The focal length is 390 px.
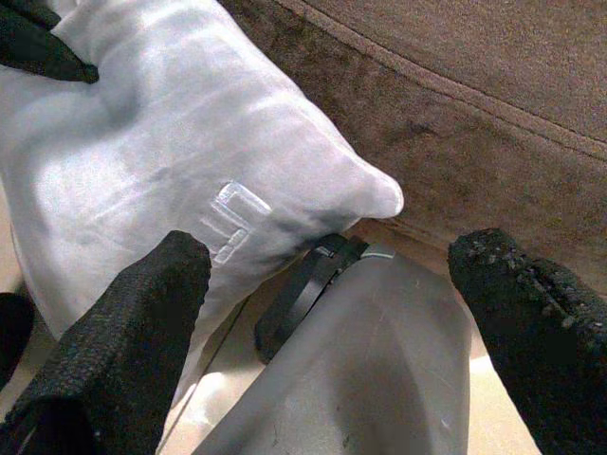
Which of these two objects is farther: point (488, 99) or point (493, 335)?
point (488, 99)

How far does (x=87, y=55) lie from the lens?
8.11 inches

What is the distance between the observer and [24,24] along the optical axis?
181mm

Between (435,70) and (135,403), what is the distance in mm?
175

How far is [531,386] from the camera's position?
0.07m

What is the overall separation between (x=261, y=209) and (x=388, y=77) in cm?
9.1

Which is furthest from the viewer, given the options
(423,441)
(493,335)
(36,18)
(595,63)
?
(36,18)

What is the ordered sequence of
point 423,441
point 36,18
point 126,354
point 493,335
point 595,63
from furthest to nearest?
point 36,18 > point 595,63 > point 423,441 > point 493,335 > point 126,354

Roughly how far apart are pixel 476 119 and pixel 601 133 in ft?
0.17

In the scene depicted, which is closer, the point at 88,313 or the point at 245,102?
the point at 88,313

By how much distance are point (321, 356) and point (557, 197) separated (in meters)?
0.16

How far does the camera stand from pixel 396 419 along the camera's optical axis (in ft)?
0.40

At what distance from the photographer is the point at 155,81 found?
19.0 centimetres

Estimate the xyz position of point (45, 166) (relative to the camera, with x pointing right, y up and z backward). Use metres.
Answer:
(-0.145, 0.034, -0.216)

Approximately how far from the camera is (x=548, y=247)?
239 millimetres

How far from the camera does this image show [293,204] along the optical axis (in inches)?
7.59

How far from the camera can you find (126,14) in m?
0.19

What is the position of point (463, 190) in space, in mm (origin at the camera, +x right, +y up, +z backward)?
(92, 21, -220)

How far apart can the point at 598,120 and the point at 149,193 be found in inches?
8.50

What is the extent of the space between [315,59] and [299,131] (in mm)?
55

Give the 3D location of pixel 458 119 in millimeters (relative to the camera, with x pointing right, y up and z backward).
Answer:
(76, 52, -186)

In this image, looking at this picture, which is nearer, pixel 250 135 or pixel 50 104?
pixel 250 135

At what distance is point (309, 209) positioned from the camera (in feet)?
0.64
